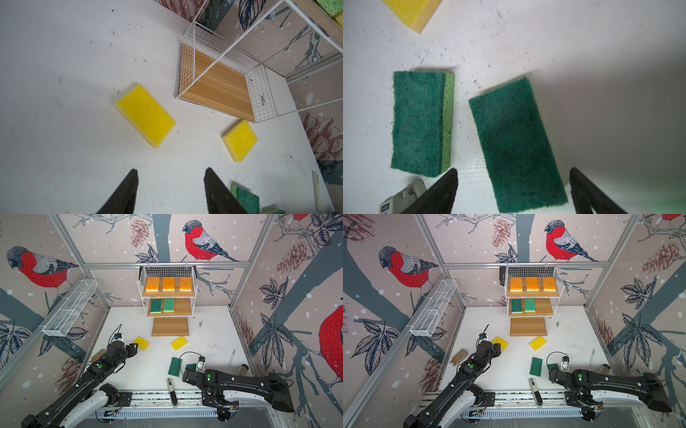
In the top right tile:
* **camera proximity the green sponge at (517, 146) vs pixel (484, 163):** the green sponge at (517, 146)
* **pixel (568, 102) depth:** 12.7 cm
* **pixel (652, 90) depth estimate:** 11.2 cm
